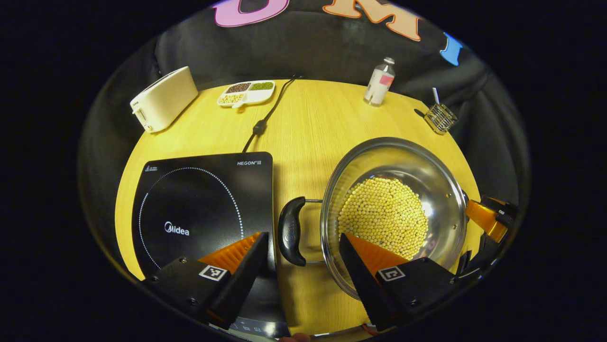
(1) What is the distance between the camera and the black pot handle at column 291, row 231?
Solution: roughly 0.127 m
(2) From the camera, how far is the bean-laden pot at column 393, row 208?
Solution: roughly 0.199 m
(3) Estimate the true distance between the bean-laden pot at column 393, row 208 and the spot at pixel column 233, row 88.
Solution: roughly 0.511 m
